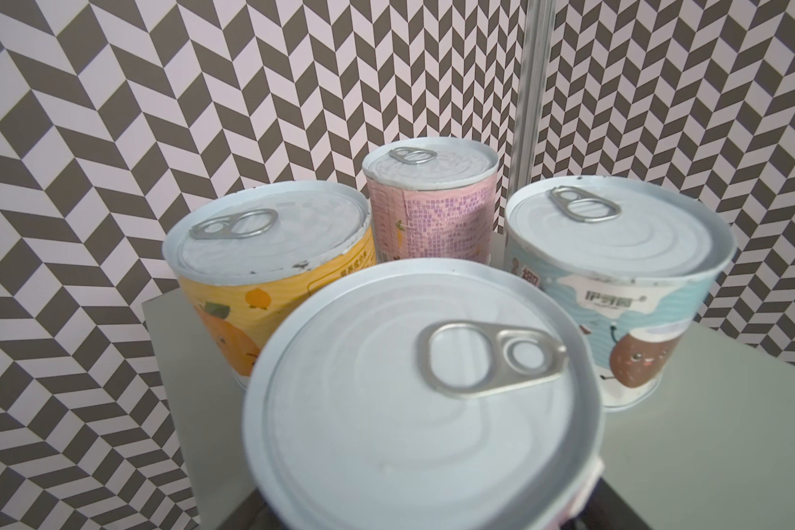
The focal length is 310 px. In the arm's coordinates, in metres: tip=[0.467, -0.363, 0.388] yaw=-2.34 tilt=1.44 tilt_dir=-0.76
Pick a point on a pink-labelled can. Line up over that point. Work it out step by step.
Pink-labelled can: pixel (433, 178)
Going straight down, the gripper lands at: (421, 464)
Offset right in the picture ≈ 0.009 m
Offset up in the picture ≈ 0.109 m
Picture right, in the arm's axes = (cos(yaw), sin(yaw)) = (cos(-2.34), sin(-2.34)) = (-0.696, -0.718)
Picture up, in the arm's axes = (-sin(yaw), cos(yaw)) = (0.718, -0.696)
Move = offset right * picture right + offset up * picture up = 0.009 * (-0.696, -0.718) + 0.109 * (0.718, -0.696) = (0.072, -0.082) m
Target = tip + move = (0.467, -0.363) + (0.072, -0.082) = (0.539, -0.445) m
Distance to move = sqrt(0.072^2 + (-0.082)^2) = 0.109 m
Already lined up (within 0.02 m)? 0.109 >= 0.02, so no
